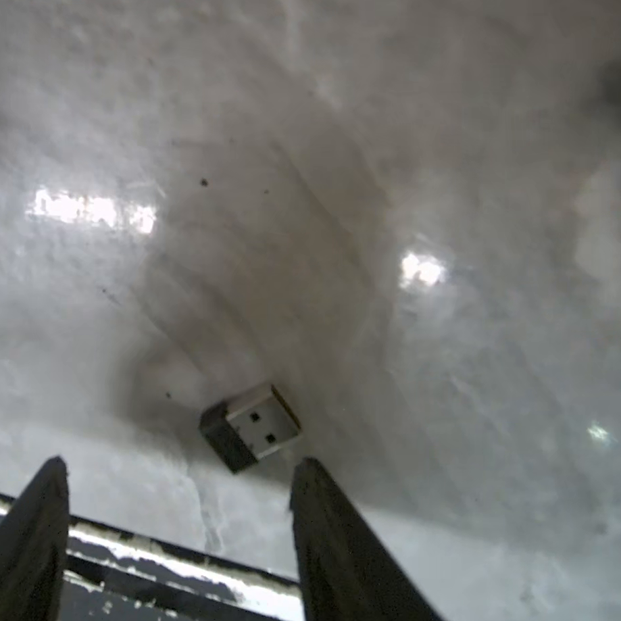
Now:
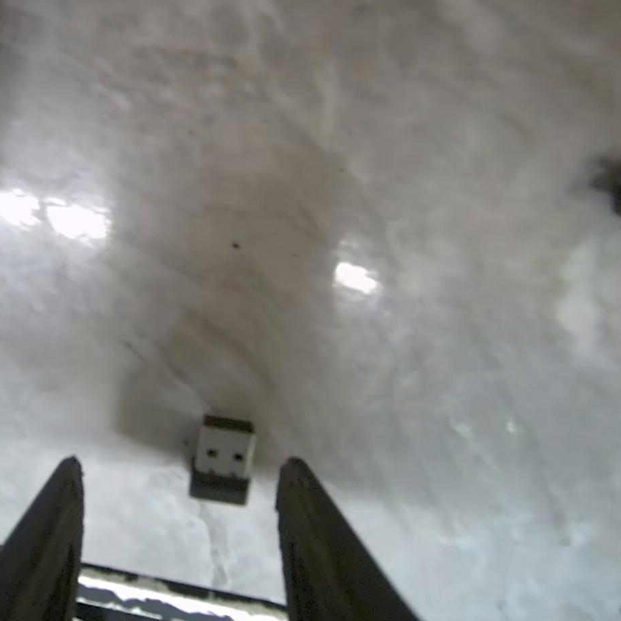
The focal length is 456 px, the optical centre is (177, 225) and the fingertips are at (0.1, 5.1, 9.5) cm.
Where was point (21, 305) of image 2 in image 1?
[3, 249]
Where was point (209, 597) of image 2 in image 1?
[205, 563]
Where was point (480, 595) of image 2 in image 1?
[501, 584]
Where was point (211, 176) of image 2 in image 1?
[174, 107]
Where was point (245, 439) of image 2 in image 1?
[229, 395]
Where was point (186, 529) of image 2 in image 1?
[175, 487]
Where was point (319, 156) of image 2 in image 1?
[285, 79]
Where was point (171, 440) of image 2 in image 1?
[154, 393]
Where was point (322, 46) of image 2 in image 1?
out of view
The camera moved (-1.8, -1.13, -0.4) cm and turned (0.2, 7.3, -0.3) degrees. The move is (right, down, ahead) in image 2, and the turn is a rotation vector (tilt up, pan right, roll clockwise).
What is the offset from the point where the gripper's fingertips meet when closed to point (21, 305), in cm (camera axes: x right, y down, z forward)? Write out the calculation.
Match in image 1: (3, 249)
Lens distortion: small
Corrected for the turn = (3, 249) rotated by (-0.2, -7.3, 0.3) degrees = (-68, 251)
Parallax in x = -68 - 21 = -89 px
Pixels from centre = -68 - 177 = -245 px
Depth = (focal length * move right - pixels from centre * move ahead) / parallax = (456 * (-1.8) - (-245) * (-0.4)) / (-89) = (-820.8 - 98) / (-89) = -918.8 / (-89) = 10.3 cm
Right of the camera = (x - centre x) * depth / focal length = (21 - 177) * 10.3 / 456 = -3.5 cm
Down from the camera = (y - centre y) * depth / focal length = (305 - 225) * 10.3 / 456 = 1.8 cm
Offset = (right, down, depth) - fingertips = (-3.5, 1.8, 10.3) - (0.1, 5.1, 9.5) = (-3.6, -3.3, 0.8) cm
Between the fingers? no
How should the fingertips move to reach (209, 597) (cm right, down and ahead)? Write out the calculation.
Match in image 1: (205, 563)
Lens distortion: small
Corrected for the turn = (205, 563) rotated by (-0.2, -7.3, 0.3) degrees = (145, 566)
Parallax in x = 145 - 209 = -64 px
Pixels from centre = 145 - 177 = -32 px
Depth = (focal length * move right - pixels from centre * move ahead) / parallax = (456 * (-1.8) - (-32) * (-0.4)) / (-64) = (-820.8 - 12.8) / (-64) = -833.6 / (-64) = 13.0 cm
Right of the camera ~ 0.9 cm
Down from the camera ~ 9.9 cm
Offset = (right, down, depth) - fingertips = (0.9, 9.9, 13.0) - (0.1, 5.1, 9.5) = (0.8, 4.8, 3.5) cm
Between the fingers? no
